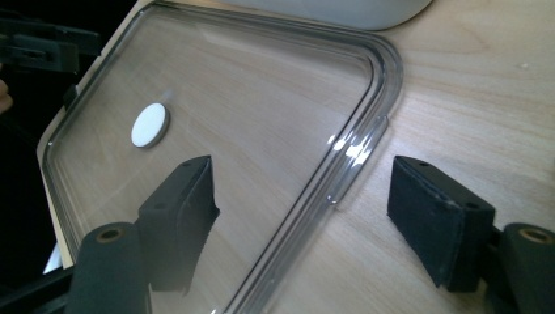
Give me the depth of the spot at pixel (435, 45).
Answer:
about 12.0 cm
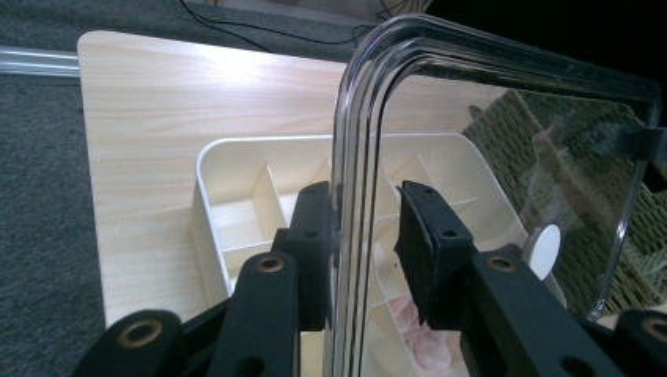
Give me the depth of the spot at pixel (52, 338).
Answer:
about 66.6 cm
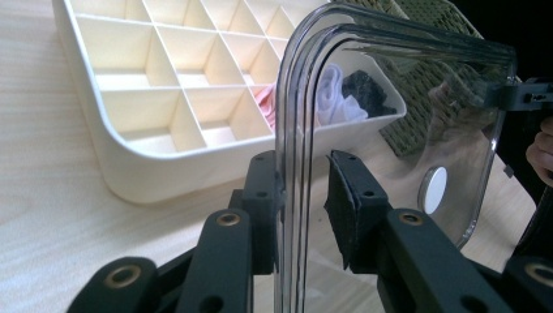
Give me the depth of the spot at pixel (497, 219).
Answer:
about 45.8 cm
